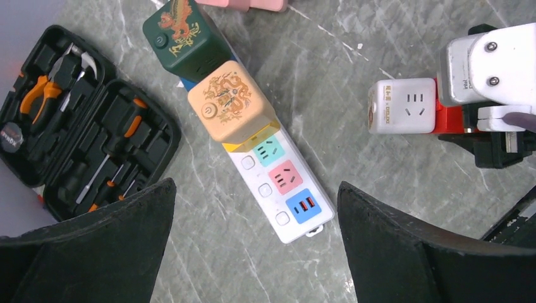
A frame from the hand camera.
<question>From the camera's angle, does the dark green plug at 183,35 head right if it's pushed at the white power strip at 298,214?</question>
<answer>yes</answer>
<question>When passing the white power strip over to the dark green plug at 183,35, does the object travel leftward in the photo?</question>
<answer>yes</answer>
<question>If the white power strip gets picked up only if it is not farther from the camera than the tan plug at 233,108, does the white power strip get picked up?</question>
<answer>no</answer>
